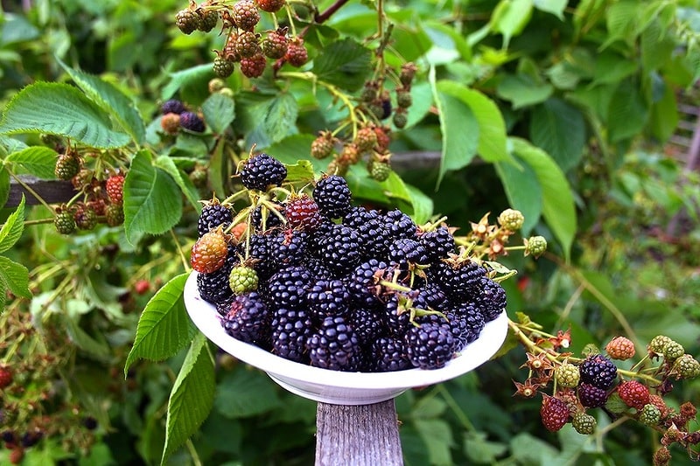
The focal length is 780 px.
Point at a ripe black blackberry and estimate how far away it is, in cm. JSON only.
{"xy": [333, 345], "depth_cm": 35.0}
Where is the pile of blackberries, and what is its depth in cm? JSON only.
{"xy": [342, 280], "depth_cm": 38.1}
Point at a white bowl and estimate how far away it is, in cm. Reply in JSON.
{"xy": [339, 379], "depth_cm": 34.1}
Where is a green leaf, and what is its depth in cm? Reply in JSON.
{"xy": [190, 396], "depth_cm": 45.0}
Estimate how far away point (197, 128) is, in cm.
55.1
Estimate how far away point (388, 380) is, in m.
0.344
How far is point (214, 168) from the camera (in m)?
0.524
